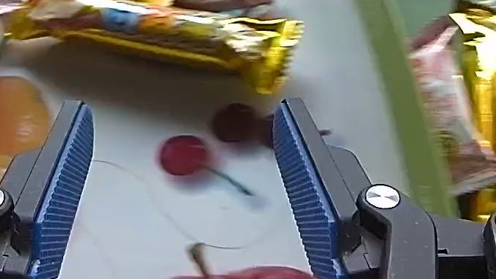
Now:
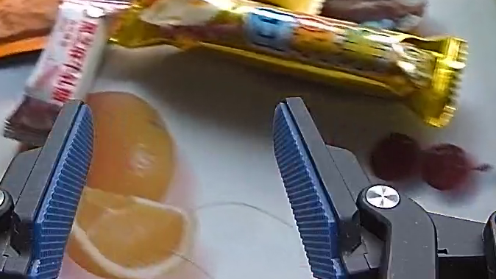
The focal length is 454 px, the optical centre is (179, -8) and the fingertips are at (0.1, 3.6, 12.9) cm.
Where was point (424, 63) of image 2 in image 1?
[258, 42]
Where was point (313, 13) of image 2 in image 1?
[164, 5]
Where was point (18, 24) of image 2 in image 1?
out of view
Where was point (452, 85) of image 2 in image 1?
[284, 59]
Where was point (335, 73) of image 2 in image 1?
[176, 52]
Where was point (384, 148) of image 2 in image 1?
[224, 116]
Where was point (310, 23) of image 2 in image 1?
[154, 11]
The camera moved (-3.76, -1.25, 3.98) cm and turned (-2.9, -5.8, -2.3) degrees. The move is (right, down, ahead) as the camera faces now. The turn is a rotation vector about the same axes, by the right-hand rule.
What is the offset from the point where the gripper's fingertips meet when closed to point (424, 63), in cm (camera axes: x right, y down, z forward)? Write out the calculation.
Same point in image 1: (258, 42)
Lens distortion: too large to triangulate
Depth by eye: about 14.5 cm
Right of the camera: about 8.9 cm
Down from the camera: about 2.6 cm
From the fingertips = (right, down, depth) - fingertips = (8.9, 2.6, 14.5) - (0.1, 3.6, 12.9) = (8.8, -1.0, 1.6) cm
Is that point where the fingertips would close? no
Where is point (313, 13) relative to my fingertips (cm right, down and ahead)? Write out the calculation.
Same point in image 1: (164, 5)
Lens distortion: small
With the camera's turn undone = (164, 5) rotated by (2.9, 5.8, 2.3) degrees = (210, -18)
Parallax in x = 210 - 313 = -103 px
Pixels from centre = 210 - 179 = 31 px
Depth = (focal length * move right - pixels from centre * move ahead) / parallax = (454 * (-3.76) - 31 * 3.98) / (-103) = (-1707.04 - 123.38) / (-103) = -1830.42 / (-103) = 17.8 cm
Right of the camera: about 5.4 cm
Down from the camera: about 0.9 cm
From the fingertips = (right, down, depth) - fingertips = (5.4, 0.9, 17.8) - (0.1, 3.6, 12.9) = (5.3, -2.7, 4.9) cm
Is that point where the fingertips would close? no
